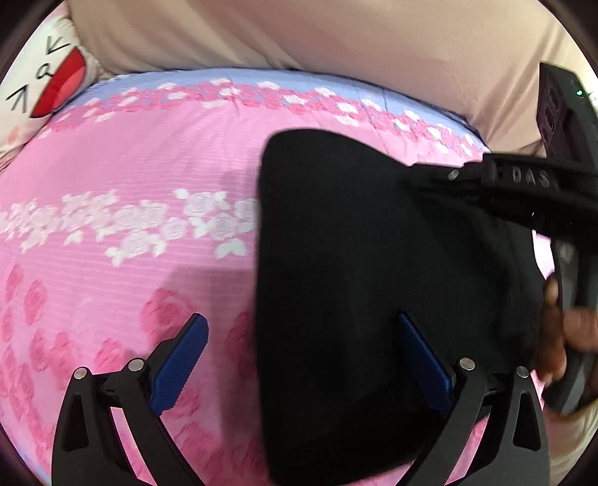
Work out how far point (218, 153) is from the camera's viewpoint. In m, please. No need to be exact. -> 0.20 meters
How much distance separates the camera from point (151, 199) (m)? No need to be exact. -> 0.16 meters
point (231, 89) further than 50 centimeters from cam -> no
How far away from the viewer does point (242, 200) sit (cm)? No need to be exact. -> 18 centimeters
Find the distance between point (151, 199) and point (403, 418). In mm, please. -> 228 millimeters
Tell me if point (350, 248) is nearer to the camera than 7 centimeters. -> no
